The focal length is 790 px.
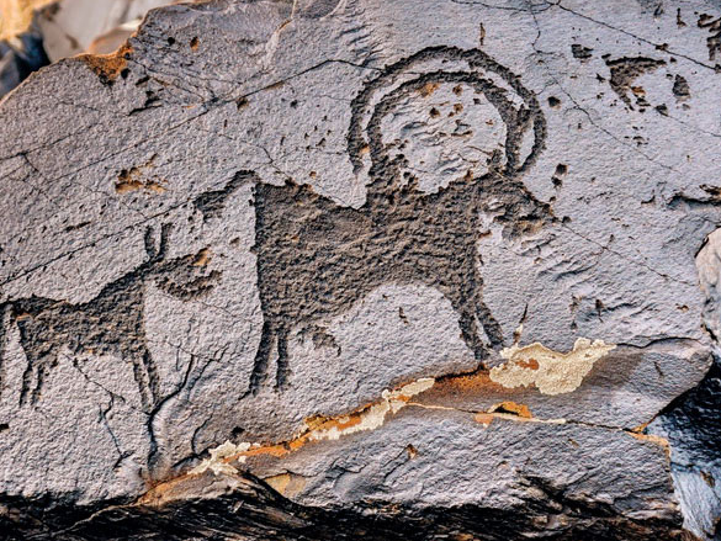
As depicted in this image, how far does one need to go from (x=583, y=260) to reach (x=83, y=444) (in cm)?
105

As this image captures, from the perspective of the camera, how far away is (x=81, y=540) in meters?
1.55

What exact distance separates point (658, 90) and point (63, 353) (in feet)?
4.31

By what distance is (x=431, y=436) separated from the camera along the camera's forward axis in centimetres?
152

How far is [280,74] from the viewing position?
1610mm

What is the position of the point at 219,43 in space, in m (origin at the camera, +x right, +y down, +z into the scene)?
(-0.30, -0.48, 1.63)

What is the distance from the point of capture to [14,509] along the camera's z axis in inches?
59.4

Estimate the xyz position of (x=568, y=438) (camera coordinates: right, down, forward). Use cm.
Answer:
(39, 32, 153)

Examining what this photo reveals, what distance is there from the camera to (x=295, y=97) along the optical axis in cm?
160

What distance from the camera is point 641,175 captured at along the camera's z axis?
1600mm

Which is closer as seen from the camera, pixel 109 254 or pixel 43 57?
pixel 109 254

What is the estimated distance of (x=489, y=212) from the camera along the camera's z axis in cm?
160

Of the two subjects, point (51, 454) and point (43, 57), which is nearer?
point (51, 454)

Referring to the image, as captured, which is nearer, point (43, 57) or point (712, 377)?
point (712, 377)

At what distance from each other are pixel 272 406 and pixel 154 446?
25cm

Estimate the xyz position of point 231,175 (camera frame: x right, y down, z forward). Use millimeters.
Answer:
(-266, -195, 1592)

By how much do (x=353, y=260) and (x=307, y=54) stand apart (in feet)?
1.44

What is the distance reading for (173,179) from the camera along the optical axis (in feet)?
5.22

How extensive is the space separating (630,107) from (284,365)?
0.86m

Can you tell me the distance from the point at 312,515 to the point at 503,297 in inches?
22.3

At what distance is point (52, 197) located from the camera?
1.58m
